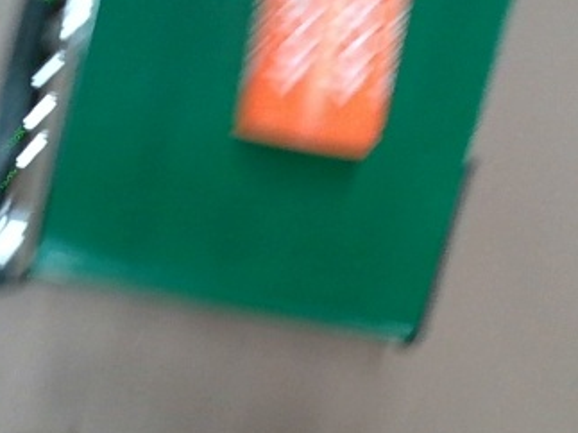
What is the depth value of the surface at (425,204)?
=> roughly 26.8 cm
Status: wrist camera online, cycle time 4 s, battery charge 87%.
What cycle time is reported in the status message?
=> The reported cycle time is 4 s.
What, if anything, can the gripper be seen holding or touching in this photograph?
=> The gripper cannot be seen holding or touching anything in this photograph.
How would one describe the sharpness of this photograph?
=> The photograph is noticeably blurred, with soft edges and streaked highlights.
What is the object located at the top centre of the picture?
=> An orange rectangular block
